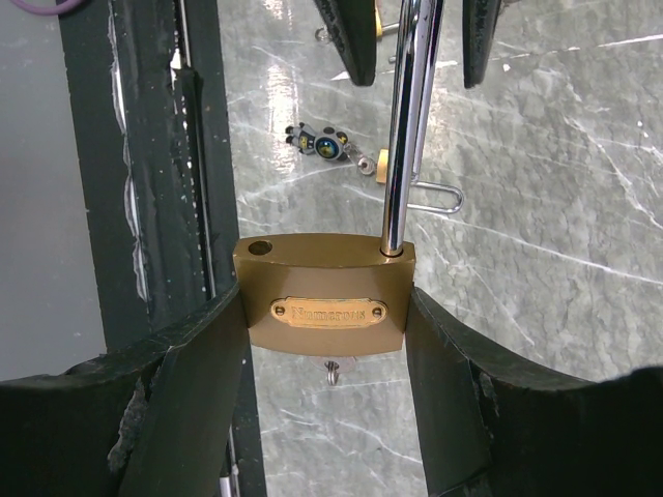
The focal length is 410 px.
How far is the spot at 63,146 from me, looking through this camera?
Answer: 40.5 cm
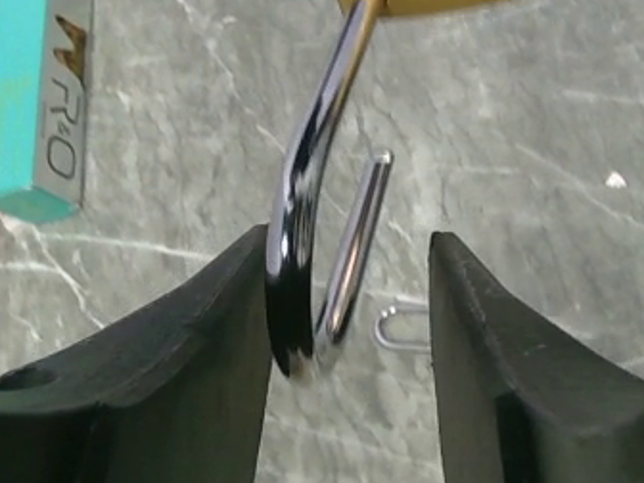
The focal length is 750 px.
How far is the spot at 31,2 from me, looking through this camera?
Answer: 47.4 cm
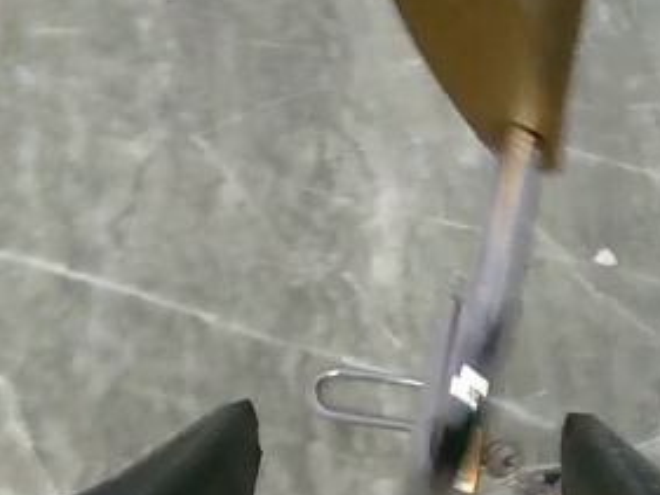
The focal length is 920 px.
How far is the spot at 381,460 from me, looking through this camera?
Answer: 39.7 cm
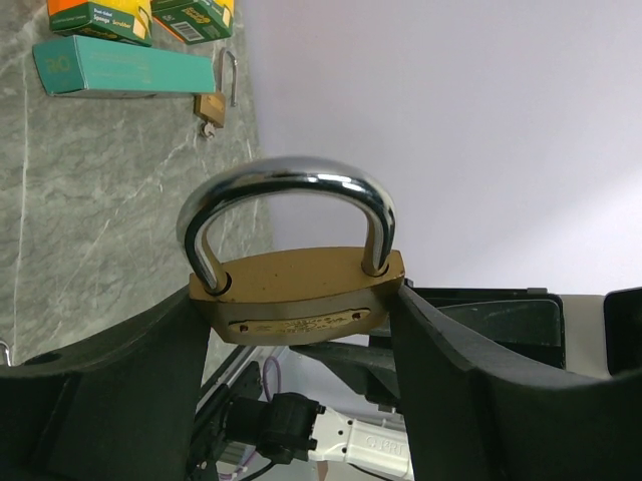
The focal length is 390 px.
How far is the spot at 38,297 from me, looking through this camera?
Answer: 32.8 cm
